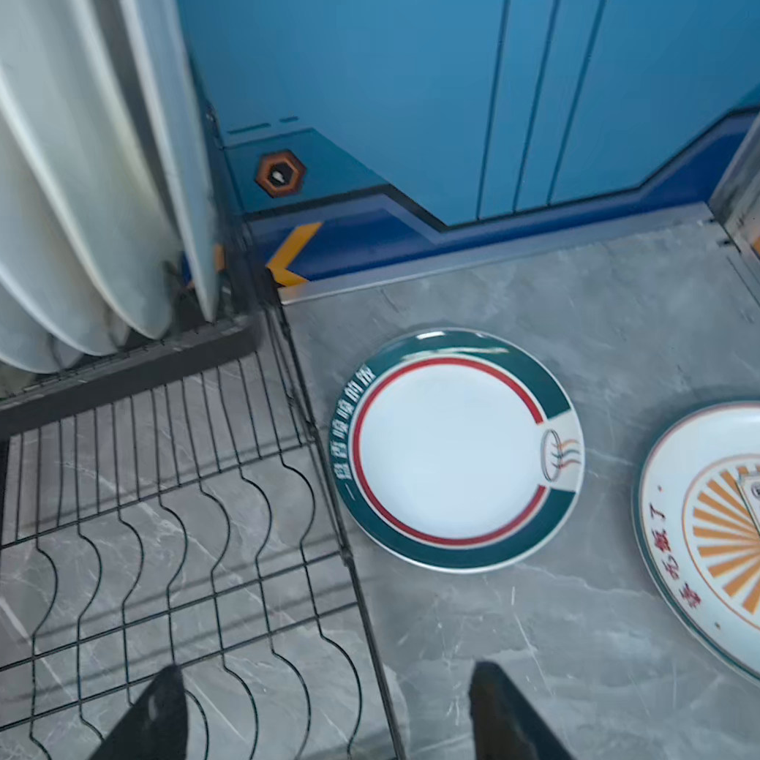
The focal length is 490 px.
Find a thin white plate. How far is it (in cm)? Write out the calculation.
Pixel: (51, 86)
Edge pixels: (32, 167), (134, 129)
Apparent span = sqrt((134 - 32)^2 + (167 - 129)^2) = 109 px
Real span ≈ 3.1 cm
Distance from the camera = focal length * real span / apparent span = 490 * 3.1 / 109 = 13.9 cm
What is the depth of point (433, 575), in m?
0.37
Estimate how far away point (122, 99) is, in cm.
14.0
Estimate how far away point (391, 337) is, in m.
0.48
